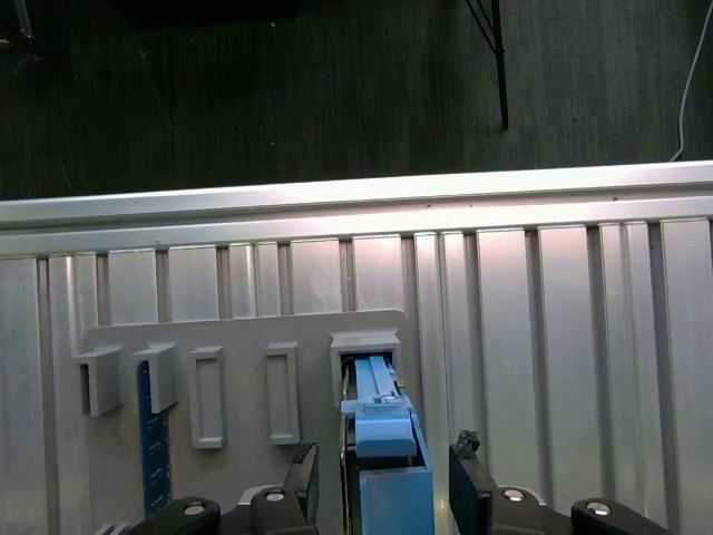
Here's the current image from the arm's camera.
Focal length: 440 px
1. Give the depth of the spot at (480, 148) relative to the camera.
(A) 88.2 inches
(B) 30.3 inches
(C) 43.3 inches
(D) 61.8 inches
C
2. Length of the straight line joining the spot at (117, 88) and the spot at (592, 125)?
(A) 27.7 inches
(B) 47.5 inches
B
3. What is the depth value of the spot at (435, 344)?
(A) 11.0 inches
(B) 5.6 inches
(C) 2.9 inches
A
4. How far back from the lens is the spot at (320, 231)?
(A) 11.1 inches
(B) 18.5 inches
A
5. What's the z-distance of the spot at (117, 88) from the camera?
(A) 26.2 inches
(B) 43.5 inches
B
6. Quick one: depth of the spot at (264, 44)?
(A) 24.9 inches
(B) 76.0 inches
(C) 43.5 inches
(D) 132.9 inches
C
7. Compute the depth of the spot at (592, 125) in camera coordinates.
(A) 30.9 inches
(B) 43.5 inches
B
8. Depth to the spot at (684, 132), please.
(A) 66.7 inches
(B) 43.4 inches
B
